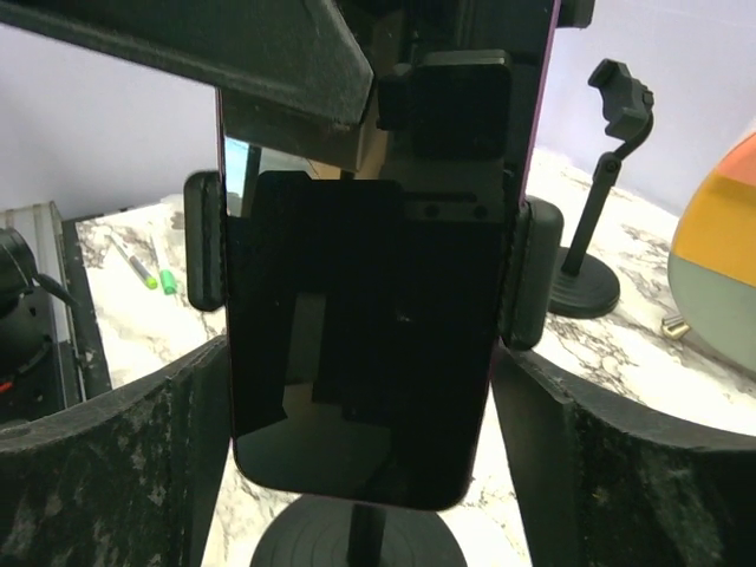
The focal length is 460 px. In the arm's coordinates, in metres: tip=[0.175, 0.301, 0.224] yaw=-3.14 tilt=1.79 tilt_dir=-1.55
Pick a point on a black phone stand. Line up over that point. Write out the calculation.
Black phone stand: pixel (586, 286)
Where the gripper would land: (363, 347)
Offset right in the picture ≈ 0.232 m
Offset up in the picture ≈ 0.284 m
Picture right, in the arm's axes = (cos(yaw), sin(yaw)) = (cos(-3.14), sin(-3.14)) = (-1.000, -0.002)
Picture up, in the arm's axes = (-sin(yaw), cos(yaw)) = (0.002, -1.000)
Move = offset right · picture right + offset up · picture up = 0.232 · (-1.000, -0.002) + 0.284 · (0.002, -1.000) = (-0.231, -0.284) m
Target = tip + move = (0.175, 0.301) + (-0.231, -0.284) = (-0.056, 0.017) m
Length of the move = √((-0.231)² + (-0.284)²) = 0.366 m
Lined up before the move (within 0.02 m)? 0.366 ≥ 0.02, so no
